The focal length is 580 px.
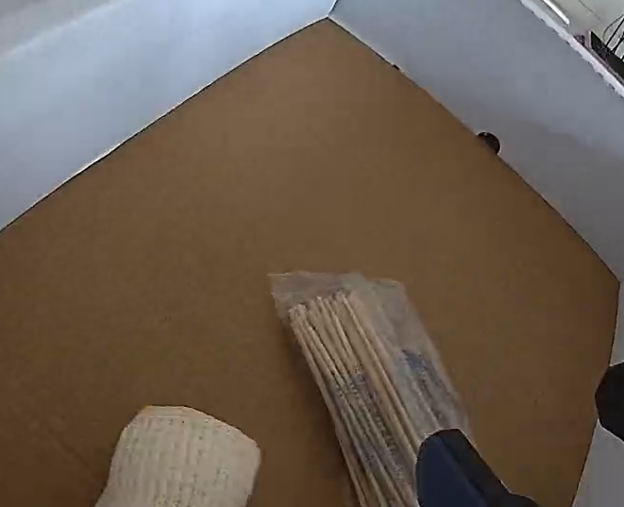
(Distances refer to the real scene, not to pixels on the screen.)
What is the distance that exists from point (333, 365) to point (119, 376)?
8.7 centimetres

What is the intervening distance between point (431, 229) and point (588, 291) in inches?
5.60

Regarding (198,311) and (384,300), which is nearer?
(198,311)

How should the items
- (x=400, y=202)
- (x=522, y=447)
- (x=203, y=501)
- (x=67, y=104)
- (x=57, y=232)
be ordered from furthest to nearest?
(x=400, y=202) > (x=522, y=447) > (x=57, y=232) > (x=67, y=104) > (x=203, y=501)

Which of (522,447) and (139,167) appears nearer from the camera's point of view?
(139,167)

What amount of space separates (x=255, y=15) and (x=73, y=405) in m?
0.206

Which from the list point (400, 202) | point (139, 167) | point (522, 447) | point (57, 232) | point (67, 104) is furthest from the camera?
point (400, 202)

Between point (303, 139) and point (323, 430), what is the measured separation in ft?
0.515

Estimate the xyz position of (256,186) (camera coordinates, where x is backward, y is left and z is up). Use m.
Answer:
(-0.279, 0.026, 0.032)

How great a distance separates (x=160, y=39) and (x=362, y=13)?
0.216 metres

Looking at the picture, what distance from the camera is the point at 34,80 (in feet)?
0.524

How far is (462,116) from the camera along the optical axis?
401 mm

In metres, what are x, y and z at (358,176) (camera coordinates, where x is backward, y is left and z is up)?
(-0.318, -0.026, 0.042)

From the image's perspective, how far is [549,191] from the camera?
0.399 metres

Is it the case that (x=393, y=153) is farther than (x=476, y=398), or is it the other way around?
(x=393, y=153)

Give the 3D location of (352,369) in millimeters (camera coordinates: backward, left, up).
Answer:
(-238, -18, -47)

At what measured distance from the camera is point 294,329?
24.2 centimetres

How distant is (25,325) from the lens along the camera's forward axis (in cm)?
19.3

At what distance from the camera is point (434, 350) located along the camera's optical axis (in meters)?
0.267

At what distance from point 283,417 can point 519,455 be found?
0.135 meters

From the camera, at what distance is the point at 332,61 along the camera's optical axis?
1.205 ft

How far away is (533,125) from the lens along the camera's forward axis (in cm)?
38.0

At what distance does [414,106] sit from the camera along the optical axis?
0.385 metres
